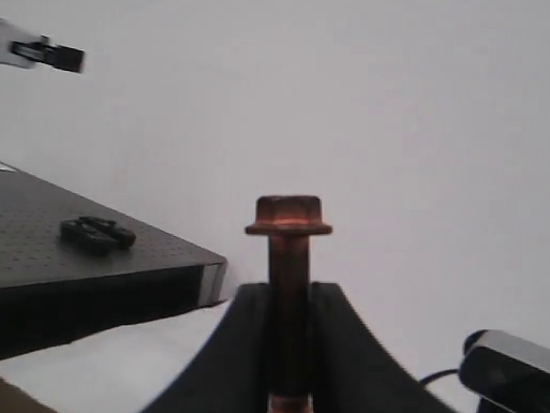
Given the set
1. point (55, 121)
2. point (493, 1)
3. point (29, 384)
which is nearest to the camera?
point (29, 384)

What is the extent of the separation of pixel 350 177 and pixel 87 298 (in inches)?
16.95

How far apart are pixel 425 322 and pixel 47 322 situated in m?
0.516

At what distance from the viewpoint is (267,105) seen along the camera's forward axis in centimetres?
93.1

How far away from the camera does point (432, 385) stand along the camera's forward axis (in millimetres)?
784

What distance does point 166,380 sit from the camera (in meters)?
0.595

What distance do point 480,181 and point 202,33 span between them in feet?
1.888

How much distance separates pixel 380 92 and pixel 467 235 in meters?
0.257

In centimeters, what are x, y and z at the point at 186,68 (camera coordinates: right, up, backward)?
(-17.2, 26.8, -101.7)

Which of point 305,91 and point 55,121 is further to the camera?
point 55,121

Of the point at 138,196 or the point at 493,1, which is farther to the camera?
the point at 138,196

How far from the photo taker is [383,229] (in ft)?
2.723

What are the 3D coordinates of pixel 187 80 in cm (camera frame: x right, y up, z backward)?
(-17.0, 24.3, -101.6)

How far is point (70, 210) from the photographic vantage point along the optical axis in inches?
38.64

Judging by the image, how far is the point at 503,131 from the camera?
2.445 feet

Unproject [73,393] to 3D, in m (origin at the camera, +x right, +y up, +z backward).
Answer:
(-0.191, -0.177, -0.521)

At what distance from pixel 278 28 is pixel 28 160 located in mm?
688

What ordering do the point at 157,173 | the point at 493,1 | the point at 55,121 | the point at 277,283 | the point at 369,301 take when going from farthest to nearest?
the point at 55,121 → the point at 157,173 → the point at 369,301 → the point at 493,1 → the point at 277,283

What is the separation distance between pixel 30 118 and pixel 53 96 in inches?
3.45

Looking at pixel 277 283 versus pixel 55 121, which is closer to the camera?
pixel 277 283

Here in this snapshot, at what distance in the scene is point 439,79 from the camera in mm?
786

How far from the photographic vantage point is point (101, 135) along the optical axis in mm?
1126

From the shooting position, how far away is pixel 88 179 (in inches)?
45.00
